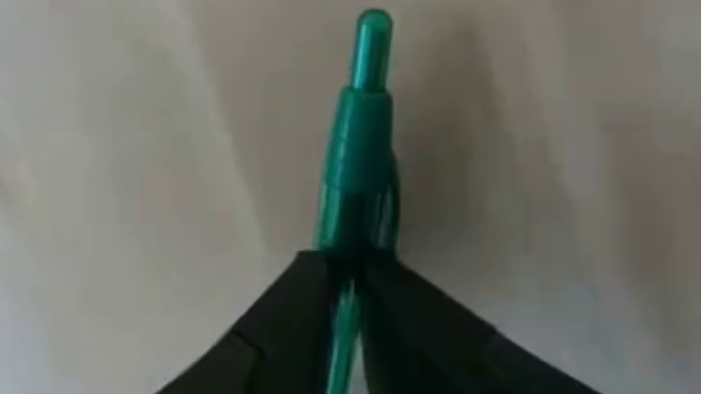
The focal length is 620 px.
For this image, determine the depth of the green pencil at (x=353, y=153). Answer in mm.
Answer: 101 millimetres
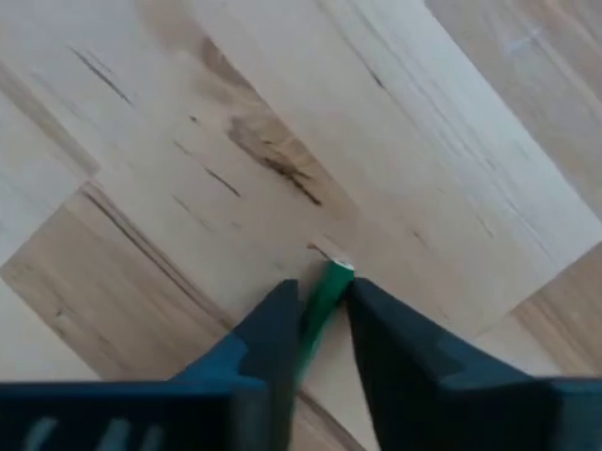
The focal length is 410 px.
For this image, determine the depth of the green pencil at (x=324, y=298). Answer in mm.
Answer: 99 millimetres
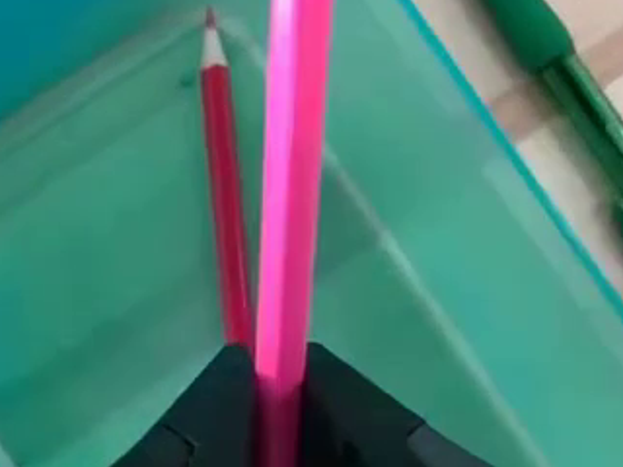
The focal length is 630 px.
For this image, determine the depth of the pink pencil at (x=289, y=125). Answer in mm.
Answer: 77 millimetres
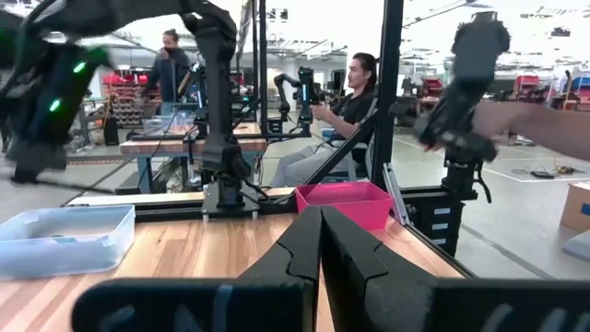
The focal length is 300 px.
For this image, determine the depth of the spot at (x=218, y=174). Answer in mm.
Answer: 674 millimetres
